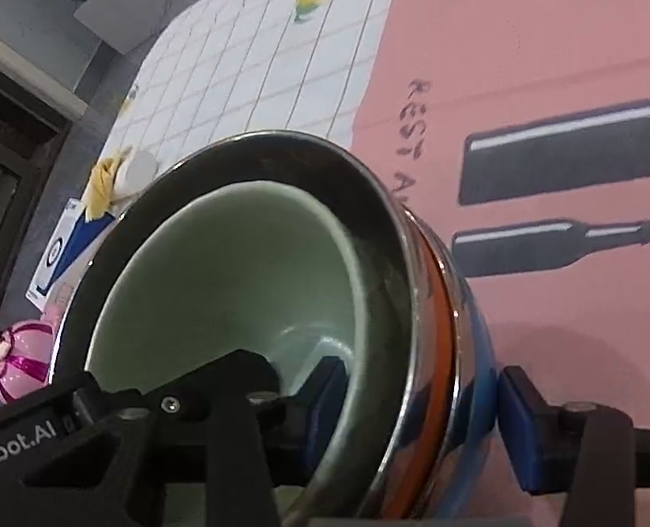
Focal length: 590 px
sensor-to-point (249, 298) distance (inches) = 6.3
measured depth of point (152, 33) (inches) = 84.8
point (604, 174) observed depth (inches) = 9.4
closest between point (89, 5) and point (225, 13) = point (225, 13)
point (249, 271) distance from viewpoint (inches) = 6.2
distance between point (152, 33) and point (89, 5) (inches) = 11.7
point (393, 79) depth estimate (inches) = 14.4
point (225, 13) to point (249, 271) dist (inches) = 21.5
